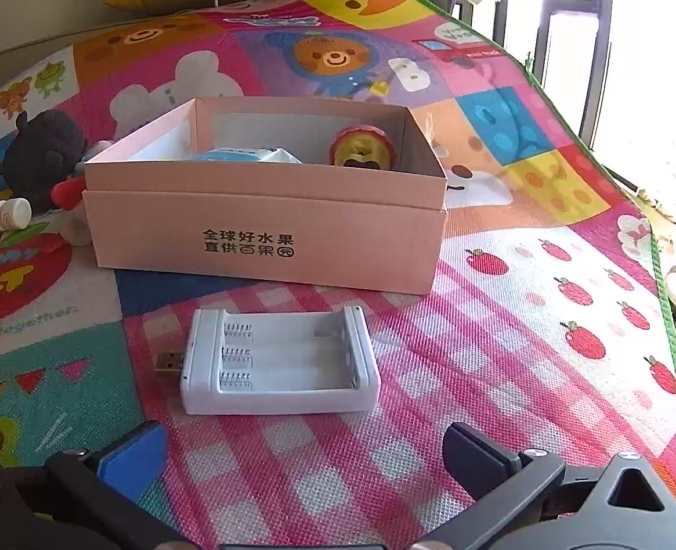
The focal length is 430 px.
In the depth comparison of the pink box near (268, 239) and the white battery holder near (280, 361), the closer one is the white battery holder.
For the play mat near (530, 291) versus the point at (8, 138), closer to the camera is the play mat near (530, 291).
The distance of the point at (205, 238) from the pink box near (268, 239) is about 3.5 cm.
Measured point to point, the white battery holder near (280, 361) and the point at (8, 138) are 48.2 cm apart.
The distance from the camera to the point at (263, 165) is 20.4 cm.
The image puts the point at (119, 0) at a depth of 84.1 cm.
